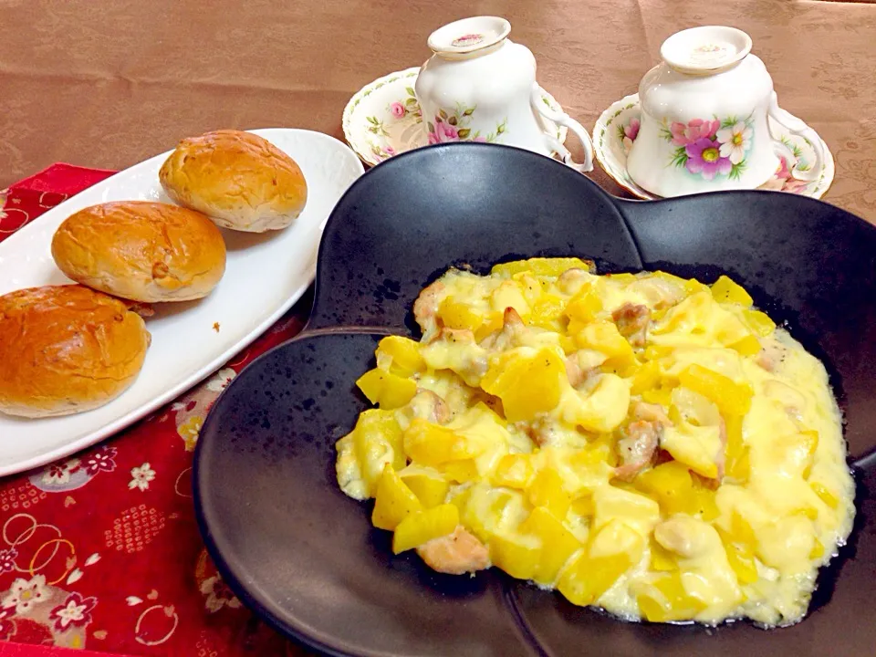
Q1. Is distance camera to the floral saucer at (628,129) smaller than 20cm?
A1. no

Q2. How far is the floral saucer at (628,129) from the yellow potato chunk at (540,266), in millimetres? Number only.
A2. 147

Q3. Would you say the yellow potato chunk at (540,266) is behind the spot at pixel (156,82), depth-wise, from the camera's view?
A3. no

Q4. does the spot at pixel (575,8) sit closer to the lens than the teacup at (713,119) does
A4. no

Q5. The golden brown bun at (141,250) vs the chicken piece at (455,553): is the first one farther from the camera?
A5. yes

